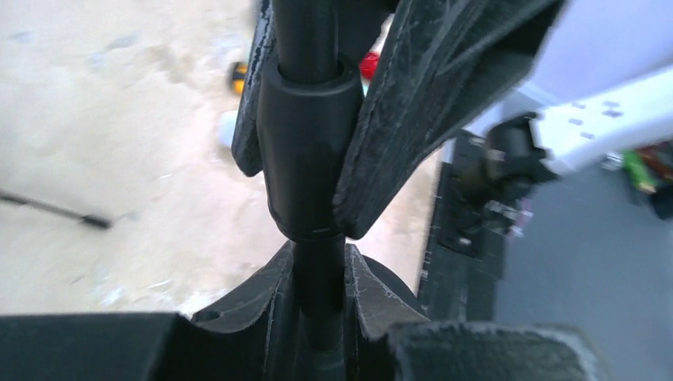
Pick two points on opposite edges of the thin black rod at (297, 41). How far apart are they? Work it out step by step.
Actual size ≈ 1.2 cm
Edge pixels: (276, 42), (336, 41)
Apparent size = sqrt((336 - 276)^2 + (42 - 41)^2) = 60 px
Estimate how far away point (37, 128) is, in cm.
34.0
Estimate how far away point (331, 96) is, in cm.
7.1
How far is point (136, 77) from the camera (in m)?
0.393
